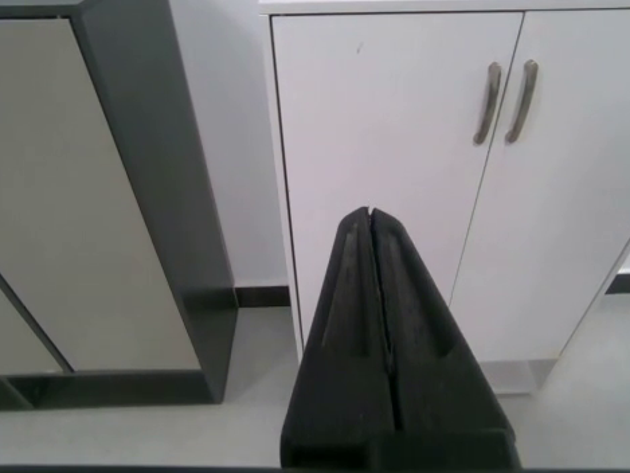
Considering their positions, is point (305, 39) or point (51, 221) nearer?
point (305, 39)

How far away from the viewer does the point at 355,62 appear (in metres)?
0.440

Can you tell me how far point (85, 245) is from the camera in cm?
60.2

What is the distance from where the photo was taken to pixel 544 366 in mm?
821

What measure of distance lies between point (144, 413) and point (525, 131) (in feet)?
2.790

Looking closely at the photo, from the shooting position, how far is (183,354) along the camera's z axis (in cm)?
77.3

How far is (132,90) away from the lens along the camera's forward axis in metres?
0.527

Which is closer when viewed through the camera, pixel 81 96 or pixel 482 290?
pixel 81 96

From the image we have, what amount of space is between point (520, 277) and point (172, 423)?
2.307ft

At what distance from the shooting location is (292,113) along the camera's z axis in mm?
476

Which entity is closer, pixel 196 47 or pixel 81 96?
pixel 81 96

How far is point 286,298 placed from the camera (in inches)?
41.69

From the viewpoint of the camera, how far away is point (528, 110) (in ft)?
1.536

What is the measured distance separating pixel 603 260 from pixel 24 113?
77.2cm

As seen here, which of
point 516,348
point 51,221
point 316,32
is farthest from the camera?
point 516,348

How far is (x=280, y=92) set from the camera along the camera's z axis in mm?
459

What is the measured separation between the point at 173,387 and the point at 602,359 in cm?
91.3

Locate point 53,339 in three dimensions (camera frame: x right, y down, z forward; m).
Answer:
(-0.432, 0.170, 0.739)

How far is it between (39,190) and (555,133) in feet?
2.016

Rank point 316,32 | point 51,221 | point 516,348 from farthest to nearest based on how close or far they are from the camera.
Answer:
point 516,348 → point 51,221 → point 316,32

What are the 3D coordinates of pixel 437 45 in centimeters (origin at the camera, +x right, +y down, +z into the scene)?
(12.1, -18.9, 42.9)

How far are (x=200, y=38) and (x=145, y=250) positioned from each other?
1.114 ft

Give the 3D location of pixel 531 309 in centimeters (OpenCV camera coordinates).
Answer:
(35.9, 12.2, 70.8)
